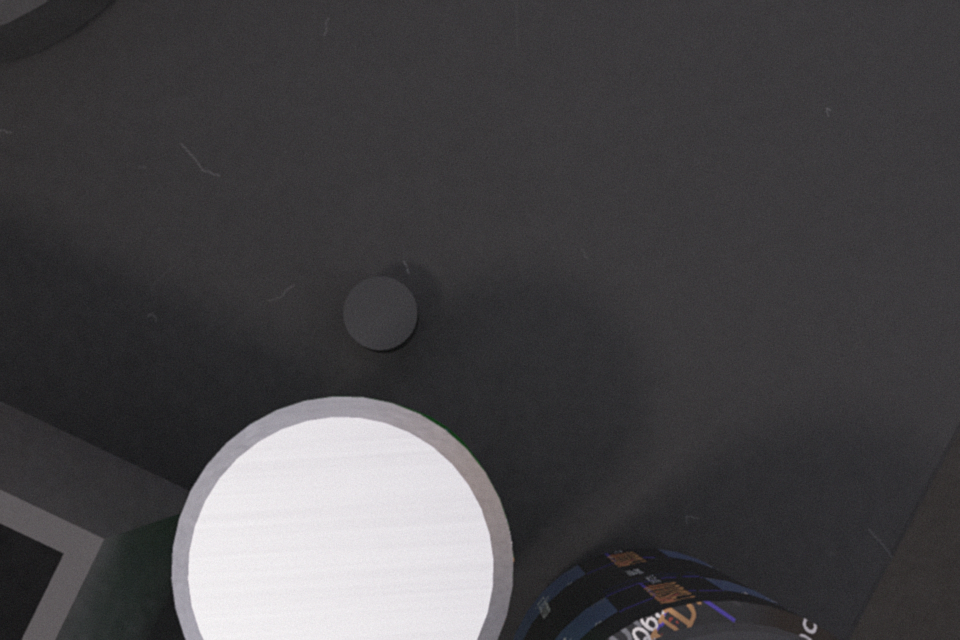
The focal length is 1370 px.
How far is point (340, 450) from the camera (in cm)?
26.3
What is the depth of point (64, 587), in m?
0.262
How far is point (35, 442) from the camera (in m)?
0.340
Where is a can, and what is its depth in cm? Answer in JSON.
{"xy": [343, 531], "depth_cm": 26.2}
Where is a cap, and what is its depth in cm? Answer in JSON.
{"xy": [381, 314], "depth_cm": 36.8}
